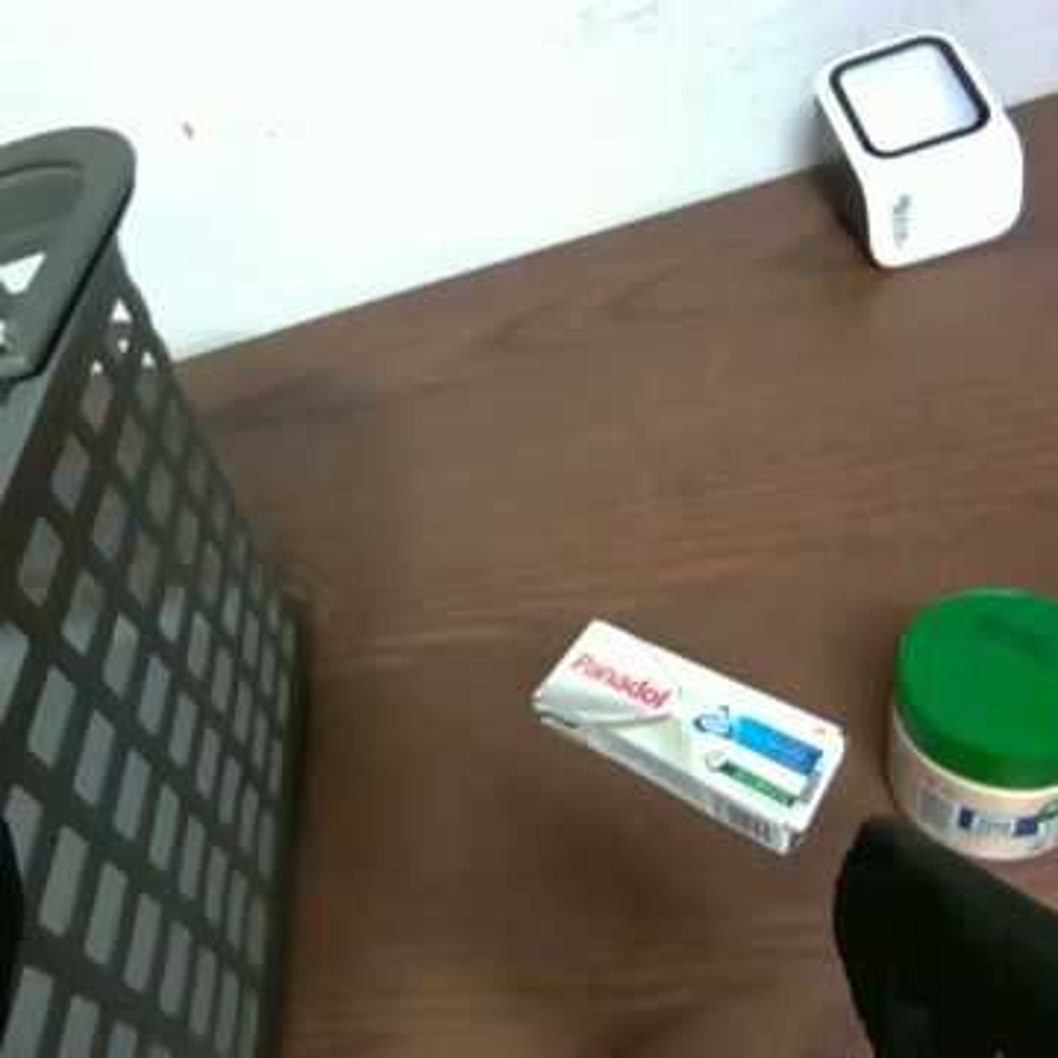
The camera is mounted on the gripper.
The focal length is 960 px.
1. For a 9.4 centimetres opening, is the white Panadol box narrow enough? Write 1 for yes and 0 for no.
1
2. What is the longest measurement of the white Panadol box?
12.1 centimetres
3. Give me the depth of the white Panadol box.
38.8 centimetres
